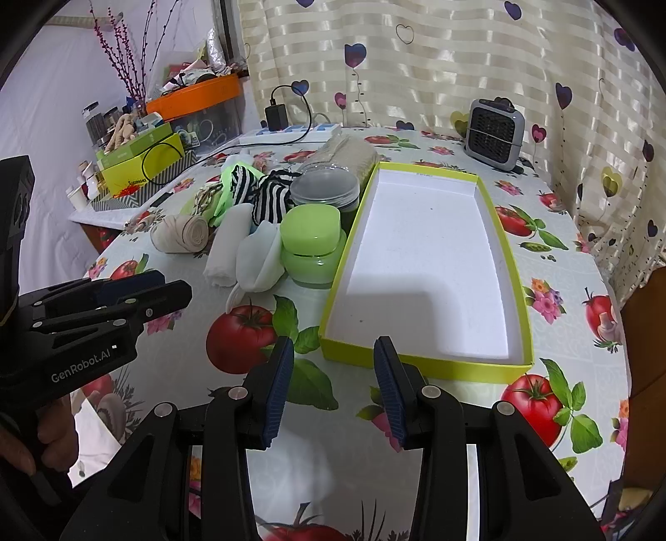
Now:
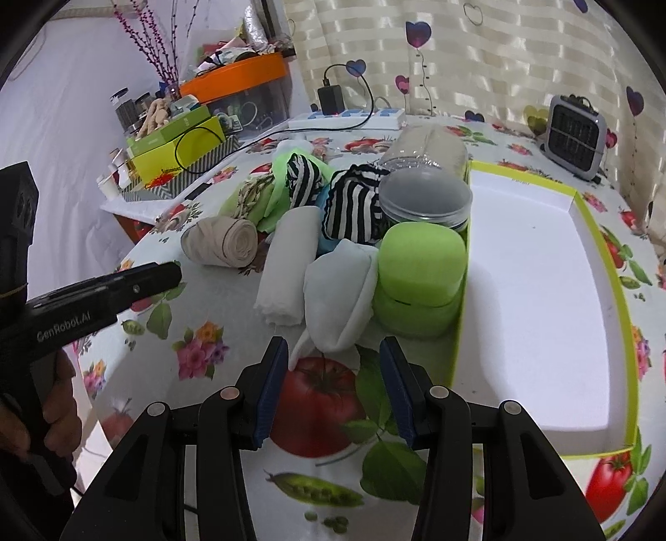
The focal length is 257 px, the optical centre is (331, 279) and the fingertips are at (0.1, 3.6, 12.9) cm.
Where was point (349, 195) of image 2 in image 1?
[270, 192]
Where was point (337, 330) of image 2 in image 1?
[254, 275]
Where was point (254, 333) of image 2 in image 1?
[204, 294]
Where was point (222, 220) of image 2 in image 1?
[181, 217]
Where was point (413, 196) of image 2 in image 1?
[315, 189]
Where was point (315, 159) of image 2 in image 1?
[253, 169]
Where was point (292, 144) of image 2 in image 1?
[237, 157]
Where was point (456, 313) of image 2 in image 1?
[338, 262]
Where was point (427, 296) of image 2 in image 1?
[310, 248]
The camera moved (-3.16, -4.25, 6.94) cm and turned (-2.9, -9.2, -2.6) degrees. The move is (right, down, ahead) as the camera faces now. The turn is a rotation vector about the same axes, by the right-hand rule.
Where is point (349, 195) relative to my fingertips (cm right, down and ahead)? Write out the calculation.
In image 1: (270, 192)
Lens distortion: too large to triangulate
Estimated depth ≈ 18.2 cm
Right of the camera ≈ 1.4 cm
Down from the camera ≈ -6.2 cm
Offset = (right, down, depth) - fingertips = (1.4, -6.2, 18.2) - (0.1, 3.6, 12.9) = (1.3, -9.8, 5.3) cm
Would the fingertips close on that exact spot? no
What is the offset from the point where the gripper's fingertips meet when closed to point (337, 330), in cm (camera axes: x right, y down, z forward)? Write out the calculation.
In image 1: (254, 275)
Lens distortion: small
Corrected for the turn = (254, 275) rotated by (2.9, 9.2, 2.6) degrees = (298, 260)
Parallax in y = 260 - 330 = -70 px
Pixels from centre = 260 - 279 = -19 px
Depth = (focal length * move down - pixels from centre * move ahead) / parallax = (257 * (-4.25) - (-19) * 6.94) / (-70) = (-1092.25 - (-131.86)) / (-70) = -960.39 / (-70) = 13.7 cm
Right of the camera = (x - centre x) * depth / focal length = (337 - 331) * 13.7 / 257 = 0.3 cm
Down from the camera = (y - centre y) * depth / focal length = (330 - 279) * 13.7 / 257 = 2.7 cm
Offset = (right, down, depth) - fingertips = (0.3, 2.7, 13.7) - (0.1, 3.6, 12.9) = (0.2, -0.9, 0.8) cm
Would the fingertips close on that exact spot? maybe
